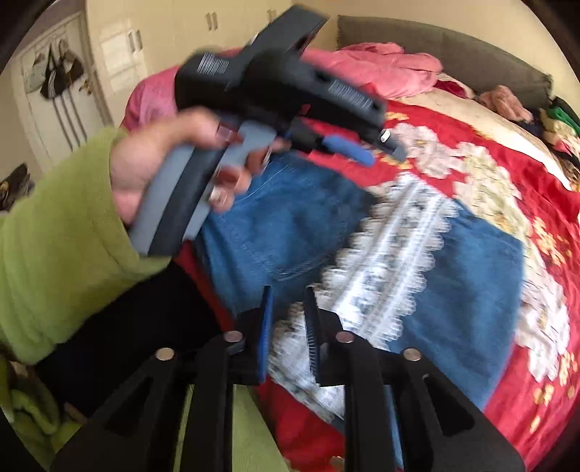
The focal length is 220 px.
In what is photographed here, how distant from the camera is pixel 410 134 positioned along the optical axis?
321mm

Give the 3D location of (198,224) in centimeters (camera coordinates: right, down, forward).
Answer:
(-5.6, -0.9, 13.4)

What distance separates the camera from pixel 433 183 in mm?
237

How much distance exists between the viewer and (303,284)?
17.0cm

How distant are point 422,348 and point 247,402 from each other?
129 mm

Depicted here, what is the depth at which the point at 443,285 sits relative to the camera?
0.459 feet

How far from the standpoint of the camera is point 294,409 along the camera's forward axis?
0.127 m

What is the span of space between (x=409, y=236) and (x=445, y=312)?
0.221 ft

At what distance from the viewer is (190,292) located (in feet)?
0.625

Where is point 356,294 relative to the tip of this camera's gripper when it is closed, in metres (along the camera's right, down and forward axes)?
(0.047, 0.002, 0.019)

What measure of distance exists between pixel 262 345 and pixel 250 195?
0.163m

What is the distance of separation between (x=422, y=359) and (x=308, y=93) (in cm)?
12.8

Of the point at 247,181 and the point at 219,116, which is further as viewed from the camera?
the point at 247,181

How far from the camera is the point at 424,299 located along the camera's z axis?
13.7 centimetres

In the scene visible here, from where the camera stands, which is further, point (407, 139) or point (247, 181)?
point (407, 139)

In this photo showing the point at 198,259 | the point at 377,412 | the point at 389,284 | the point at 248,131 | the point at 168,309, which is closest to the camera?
the point at 377,412

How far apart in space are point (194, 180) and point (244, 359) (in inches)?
3.93

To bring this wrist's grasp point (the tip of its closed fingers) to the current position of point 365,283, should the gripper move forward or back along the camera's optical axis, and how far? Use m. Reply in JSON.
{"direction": "forward", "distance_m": 0.022}

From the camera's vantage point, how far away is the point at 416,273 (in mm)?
148

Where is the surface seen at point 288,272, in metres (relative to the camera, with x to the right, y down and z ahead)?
(0.001, 0.027, 0.178)

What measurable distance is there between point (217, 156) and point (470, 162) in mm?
389

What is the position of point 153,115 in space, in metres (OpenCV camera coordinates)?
(-0.357, -0.326, 0.444)

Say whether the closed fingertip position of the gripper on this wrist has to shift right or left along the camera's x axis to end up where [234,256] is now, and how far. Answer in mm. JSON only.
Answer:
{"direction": "left", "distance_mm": 43}

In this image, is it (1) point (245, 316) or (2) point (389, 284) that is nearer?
(1) point (245, 316)

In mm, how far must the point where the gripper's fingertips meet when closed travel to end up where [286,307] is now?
33

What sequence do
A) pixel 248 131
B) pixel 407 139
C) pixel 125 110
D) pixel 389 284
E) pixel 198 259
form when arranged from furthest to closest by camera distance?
pixel 125 110, pixel 407 139, pixel 198 259, pixel 389 284, pixel 248 131

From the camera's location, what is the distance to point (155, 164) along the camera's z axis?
10.9 centimetres
